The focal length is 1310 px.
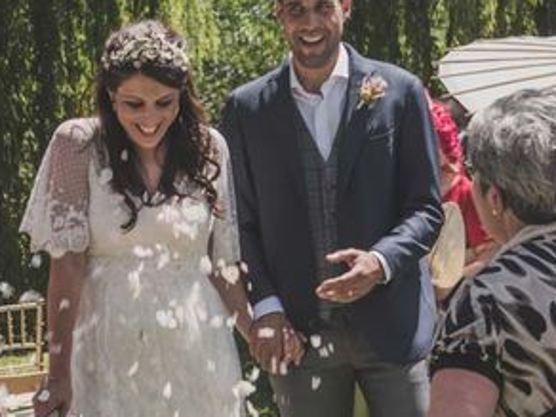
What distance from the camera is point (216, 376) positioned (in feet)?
12.5

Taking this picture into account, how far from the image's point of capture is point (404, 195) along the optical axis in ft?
13.2

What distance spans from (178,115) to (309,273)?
0.61 metres

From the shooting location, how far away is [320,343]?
391 centimetres

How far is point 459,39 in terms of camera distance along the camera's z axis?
960 centimetres

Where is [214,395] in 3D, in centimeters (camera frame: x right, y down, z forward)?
(-18, 54, 381)

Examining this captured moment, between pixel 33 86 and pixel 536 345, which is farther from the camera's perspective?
pixel 33 86

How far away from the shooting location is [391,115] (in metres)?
3.97

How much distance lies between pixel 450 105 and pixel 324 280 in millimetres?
3046

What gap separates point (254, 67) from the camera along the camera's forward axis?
58.7ft

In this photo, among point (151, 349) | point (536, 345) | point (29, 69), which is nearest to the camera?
point (536, 345)

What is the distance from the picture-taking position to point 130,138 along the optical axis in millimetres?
3800

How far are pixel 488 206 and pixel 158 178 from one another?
1488 millimetres

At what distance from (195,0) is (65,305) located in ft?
26.8

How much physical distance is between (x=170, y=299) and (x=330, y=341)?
50 cm

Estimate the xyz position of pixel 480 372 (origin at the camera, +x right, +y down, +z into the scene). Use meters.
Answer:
(0.34, 0.28, 2.27)

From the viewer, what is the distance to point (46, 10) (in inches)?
401

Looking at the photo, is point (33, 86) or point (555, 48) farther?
point (33, 86)

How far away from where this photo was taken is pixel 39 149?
1073 cm

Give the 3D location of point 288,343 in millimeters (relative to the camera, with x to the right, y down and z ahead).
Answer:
(30, 394, 3854)

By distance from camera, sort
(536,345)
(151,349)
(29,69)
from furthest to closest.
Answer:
(29,69), (151,349), (536,345)

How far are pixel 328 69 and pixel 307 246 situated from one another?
1.81 feet

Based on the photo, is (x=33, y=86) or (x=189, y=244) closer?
(x=189, y=244)
